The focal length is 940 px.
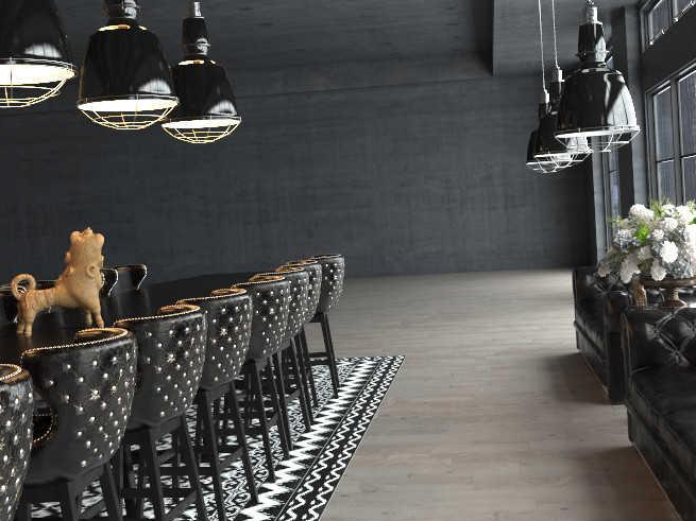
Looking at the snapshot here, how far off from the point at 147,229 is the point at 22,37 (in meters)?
15.9

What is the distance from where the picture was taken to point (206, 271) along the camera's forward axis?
64.3 ft

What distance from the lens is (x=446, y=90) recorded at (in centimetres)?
1862

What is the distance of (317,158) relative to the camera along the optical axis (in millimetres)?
19097

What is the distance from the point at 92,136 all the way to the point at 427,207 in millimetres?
7158

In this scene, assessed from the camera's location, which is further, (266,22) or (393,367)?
(266,22)

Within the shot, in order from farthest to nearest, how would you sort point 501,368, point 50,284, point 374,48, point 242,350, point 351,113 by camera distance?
point 351,113, point 374,48, point 501,368, point 50,284, point 242,350

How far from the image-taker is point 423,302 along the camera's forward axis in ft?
44.8

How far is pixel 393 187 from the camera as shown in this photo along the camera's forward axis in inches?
744

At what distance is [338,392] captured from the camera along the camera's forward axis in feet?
24.6

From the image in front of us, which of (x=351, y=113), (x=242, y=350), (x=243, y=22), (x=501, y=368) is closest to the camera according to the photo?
(x=242, y=350)

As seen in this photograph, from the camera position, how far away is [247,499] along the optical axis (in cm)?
488

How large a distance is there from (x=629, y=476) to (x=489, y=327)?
19.2 ft

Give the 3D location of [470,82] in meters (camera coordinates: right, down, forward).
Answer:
(2.42, -3.54, 18.54)

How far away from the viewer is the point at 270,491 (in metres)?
4.98

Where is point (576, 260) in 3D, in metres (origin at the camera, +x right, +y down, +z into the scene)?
(4.50, 0.00, 18.46)

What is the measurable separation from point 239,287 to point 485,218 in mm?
14045

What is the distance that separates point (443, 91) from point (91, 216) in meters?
7.78

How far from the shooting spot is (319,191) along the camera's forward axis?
19.1 m

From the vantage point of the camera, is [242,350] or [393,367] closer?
[242,350]

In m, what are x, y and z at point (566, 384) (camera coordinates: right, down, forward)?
(1.68, 0.95, 7.22)

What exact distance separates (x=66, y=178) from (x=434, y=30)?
875 cm

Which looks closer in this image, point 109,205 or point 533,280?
point 533,280
